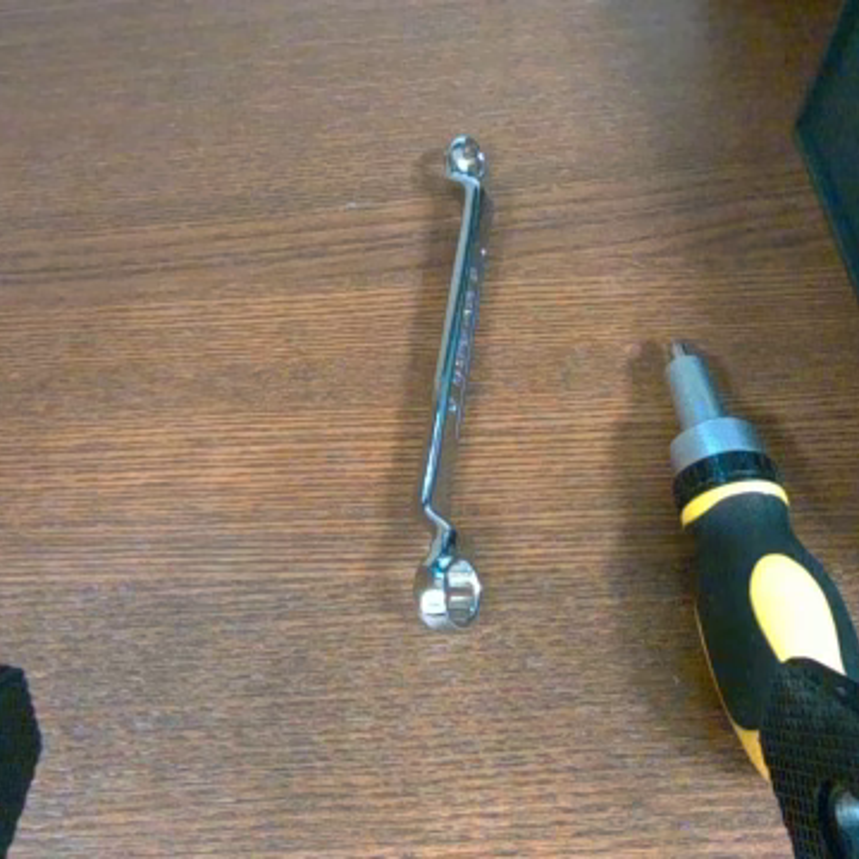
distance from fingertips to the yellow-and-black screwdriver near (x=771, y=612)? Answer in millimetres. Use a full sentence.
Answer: The yellow-and-black screwdriver near (x=771, y=612) lies roughly 99 mm from the fingertips.
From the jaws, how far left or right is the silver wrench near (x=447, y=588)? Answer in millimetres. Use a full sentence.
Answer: Taken left-right from the claw, the silver wrench near (x=447, y=588) is located 11 mm to the right.
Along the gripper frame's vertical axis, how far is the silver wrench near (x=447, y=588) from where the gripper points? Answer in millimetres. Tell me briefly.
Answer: It's 48 mm down in the gripper's frame.
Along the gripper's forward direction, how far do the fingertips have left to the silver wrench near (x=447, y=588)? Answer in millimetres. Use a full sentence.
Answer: The forward distance from the fingertips along the approach axis to the silver wrench near (x=447, y=588) is 86 mm.
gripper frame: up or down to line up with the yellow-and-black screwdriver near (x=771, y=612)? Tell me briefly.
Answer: Move the gripper down.
